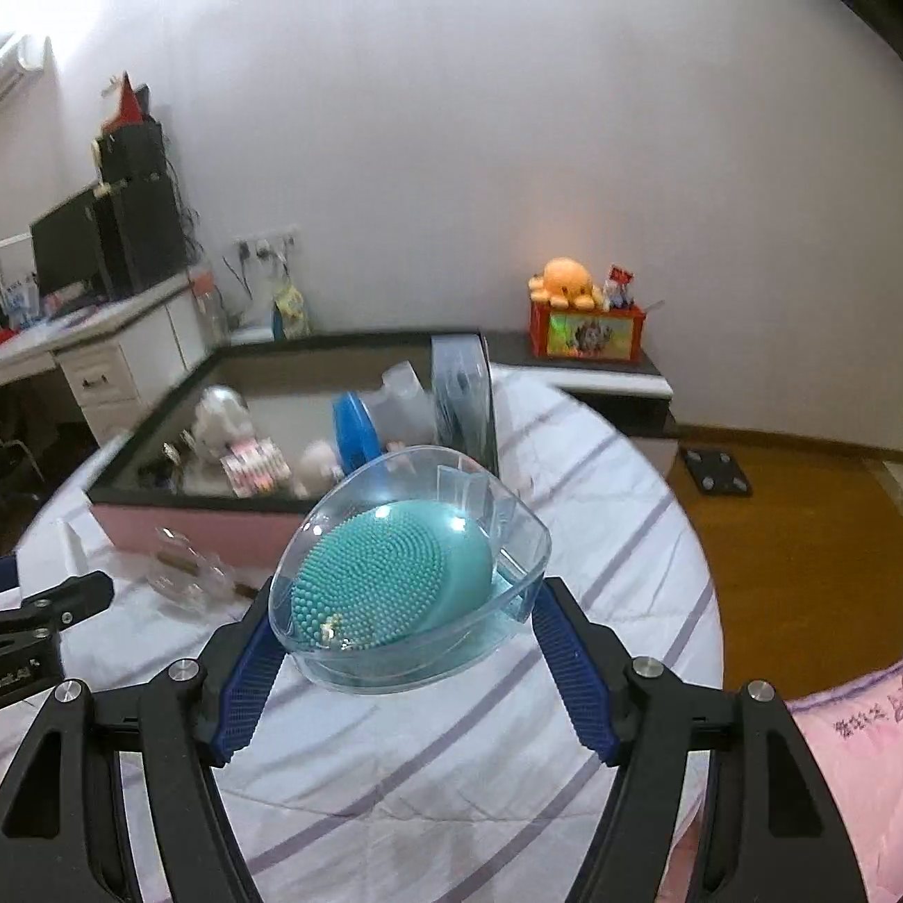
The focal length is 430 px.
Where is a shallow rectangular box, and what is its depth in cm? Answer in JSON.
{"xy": [287, 383], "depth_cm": 41.7}
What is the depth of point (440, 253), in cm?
118.3
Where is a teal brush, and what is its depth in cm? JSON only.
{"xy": [403, 569], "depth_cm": 9.7}
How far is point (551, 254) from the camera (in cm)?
113.3
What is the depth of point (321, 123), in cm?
93.2
